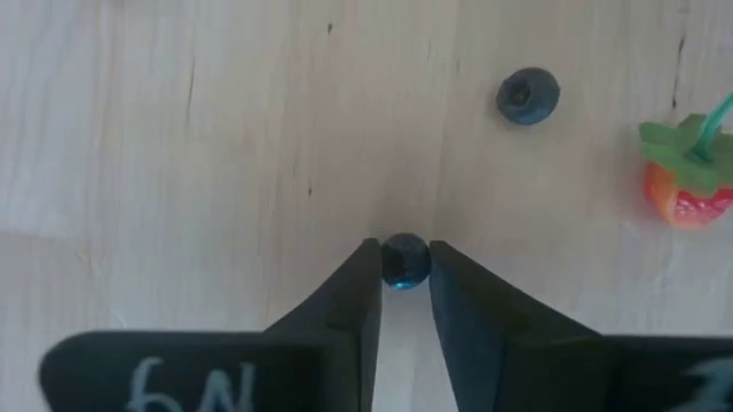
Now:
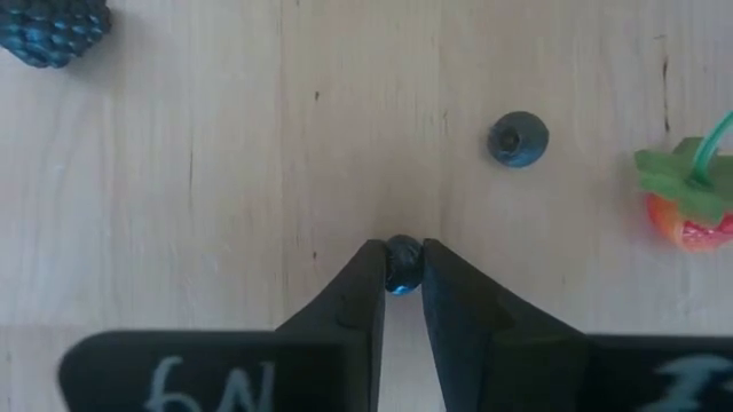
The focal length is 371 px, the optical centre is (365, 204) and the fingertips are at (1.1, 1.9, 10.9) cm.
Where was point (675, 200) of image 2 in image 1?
[673, 171]
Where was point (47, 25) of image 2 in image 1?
out of view
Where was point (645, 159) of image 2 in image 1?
[649, 131]
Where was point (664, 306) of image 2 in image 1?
[644, 278]
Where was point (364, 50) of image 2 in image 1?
out of view
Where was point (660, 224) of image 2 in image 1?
[654, 195]
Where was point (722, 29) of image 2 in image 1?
out of view
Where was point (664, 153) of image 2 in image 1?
[669, 127]
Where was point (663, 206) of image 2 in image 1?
[661, 175]
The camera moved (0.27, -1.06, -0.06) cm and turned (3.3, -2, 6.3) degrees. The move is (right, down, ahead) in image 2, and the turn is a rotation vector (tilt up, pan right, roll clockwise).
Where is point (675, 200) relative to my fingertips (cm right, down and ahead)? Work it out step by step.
In image 1: (673, 171)
Lens distortion: small
With the camera's turn undone = (673, 171) rotated by (-3.3, 2, -6.3) degrees = (689, 157)
Disparity in y = 157 − 200 = -43 px
Pixels from centre = 157 − 204 = -47 px
Depth = (focal length × move down − pixels from centre × move ahead) ÷ disparity = (371 × (-1.06) − (-47) × (-0.06)) ÷ (-43) = (-393.26 − 2.82) ÷ (-43) = -396.08 ÷ (-43) = 9.2 cm
Right of the camera = (x − centre x) × depth ÷ focal length = (675 − 365) × 9.2 ÷ 371 = 7.7 cm
Down from the camera = (y − centre y) × depth ÷ focal length = (200 − 204) × 9.2 ÷ 371 = -0.1 cm
From the fingertips = (right, down, depth) − fingertips = (7.7, -0.1, 9.2) − (1.1, 1.9, 10.9) = (6.6, -2.0, -1.7) cm
Between the fingers? no
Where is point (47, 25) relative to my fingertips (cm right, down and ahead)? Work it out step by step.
In image 1: out of view, so can't triangulate
Depth by eye ≈ 9.5 cm
Right of the camera ≈ -8.3 cm
Down from the camera ≈ -4.7 cm
From the fingertips = (right, down, depth) − fingertips = (-8.3, -4.7, 9.5) − (1.1, 1.9, 10.9) = (-9.4, -6.6, -1.4) cm
Between the fingers? no
